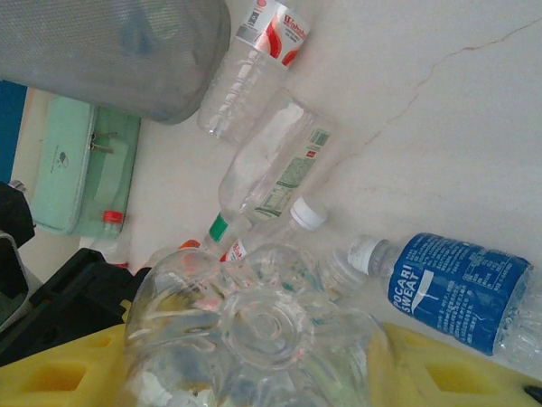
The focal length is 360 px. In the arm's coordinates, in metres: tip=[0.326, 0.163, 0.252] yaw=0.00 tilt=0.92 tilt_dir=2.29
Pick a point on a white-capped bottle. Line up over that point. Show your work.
White-capped bottle: at (474, 293)
Going straight down, the gripper lands at: (436, 307)
Error right in the image ≈ 0.023 m
Error up in the image ≈ 0.010 m
Image right, in the arm's axes = (cos(yaw), sin(yaw)) = (cos(0.00), sin(0.00)) = (1.000, 0.000)
Image up, in the arm's axes = (-sin(yaw), cos(yaw)) = (0.000, 1.000)
Move = error right · image right + error up · image up = 0.023 · (1.000, 0.000) + 0.010 · (0.000, 1.000) = (0.023, 0.010) m
Target = tip + move = (0.326, 0.163) + (0.023, 0.010) = (0.349, 0.173) m
Distance to move = √(0.023² + 0.010²) = 0.025 m
Lined up before moving (within 0.02 m)? 0.025 ≥ 0.02, so no
